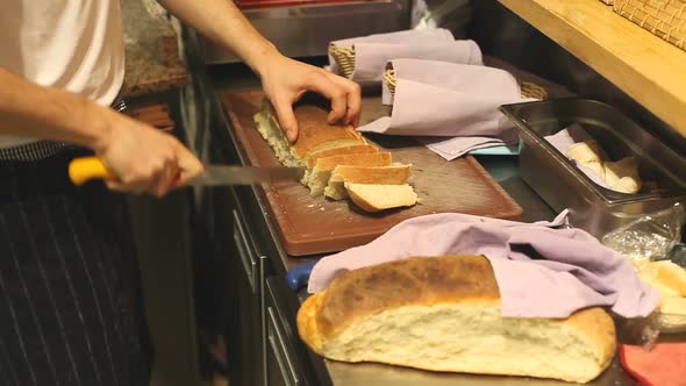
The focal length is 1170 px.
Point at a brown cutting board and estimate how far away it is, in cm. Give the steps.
Position in the image: (343, 215)
Edge pixels: (250, 162), (520, 208)
Span in the image = sqrt((520 - 250)^2 + (208 - 162)^2) = 274 px
Real span ≈ 34.3 cm
Distance = focal length * real span / span in the image = 1170 * 34.3 / 274 = 146.5 cm
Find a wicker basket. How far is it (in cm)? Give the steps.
Position in the image: (523, 86)
Edge pixels: (384, 79), (547, 92)
Span in the image = sqrt((547 - 384)^2 + (92 - 79)^2) = 164 px
Real span ≈ 23.4 cm
Distance = focal length * real span / span in the image = 1170 * 23.4 / 164 = 166.9 cm
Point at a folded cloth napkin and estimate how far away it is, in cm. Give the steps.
Position in the image: (514, 261)
Edge pixels: (326, 257), (657, 292)
Span in the image = sqrt((657 - 326)^2 + (292 - 257)^2) = 333 px
Real span ≈ 36.2 cm
Distance = focal length * real span / span in the image = 1170 * 36.2 / 333 = 127.2 cm
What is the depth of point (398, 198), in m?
1.44
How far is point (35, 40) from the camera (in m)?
1.37
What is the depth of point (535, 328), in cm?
121.1
